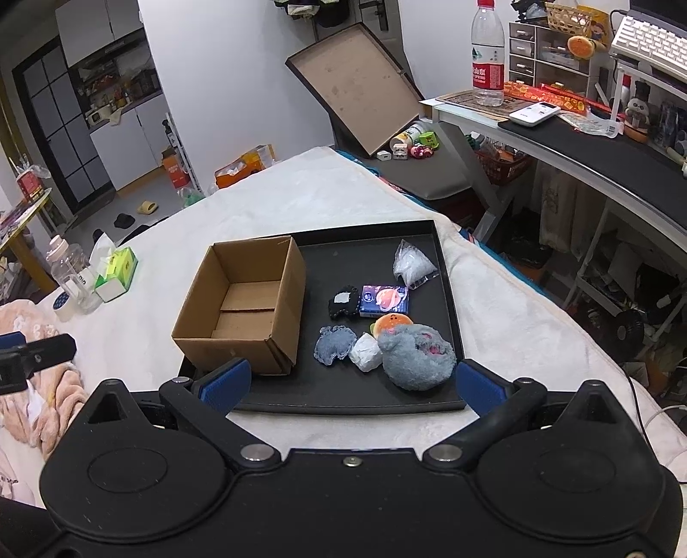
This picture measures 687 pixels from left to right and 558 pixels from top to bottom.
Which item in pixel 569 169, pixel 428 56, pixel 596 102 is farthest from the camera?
pixel 428 56

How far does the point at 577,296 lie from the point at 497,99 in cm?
59.8

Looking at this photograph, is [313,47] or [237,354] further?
[313,47]

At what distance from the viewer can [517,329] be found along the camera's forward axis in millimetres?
428

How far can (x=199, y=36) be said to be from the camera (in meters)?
1.135

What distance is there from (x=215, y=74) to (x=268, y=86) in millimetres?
319

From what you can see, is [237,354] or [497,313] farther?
[497,313]

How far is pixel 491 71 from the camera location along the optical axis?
441 mm

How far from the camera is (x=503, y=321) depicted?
44.4 centimetres

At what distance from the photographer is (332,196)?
0.764m

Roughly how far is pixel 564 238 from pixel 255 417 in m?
0.792

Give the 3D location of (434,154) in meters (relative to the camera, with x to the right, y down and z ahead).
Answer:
(0.259, -0.403, 0.932)

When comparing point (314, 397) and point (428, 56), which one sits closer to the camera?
point (314, 397)

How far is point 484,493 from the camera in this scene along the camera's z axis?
42mm

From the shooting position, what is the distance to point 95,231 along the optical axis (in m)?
1.802

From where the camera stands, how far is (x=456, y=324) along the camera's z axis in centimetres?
43.4

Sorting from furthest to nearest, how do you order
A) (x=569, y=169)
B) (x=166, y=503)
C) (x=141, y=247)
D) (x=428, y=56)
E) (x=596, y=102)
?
(x=428, y=56) > (x=141, y=247) > (x=596, y=102) > (x=569, y=169) > (x=166, y=503)

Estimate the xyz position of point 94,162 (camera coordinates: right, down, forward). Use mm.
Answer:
(-2597, -1203, 2267)

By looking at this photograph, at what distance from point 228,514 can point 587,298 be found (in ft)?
3.343

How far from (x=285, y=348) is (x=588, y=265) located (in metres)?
0.747

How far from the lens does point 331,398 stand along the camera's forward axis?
1.343 feet

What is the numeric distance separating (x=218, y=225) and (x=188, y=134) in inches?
43.35

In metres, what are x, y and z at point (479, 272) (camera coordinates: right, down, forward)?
(0.217, -0.016, 0.516)
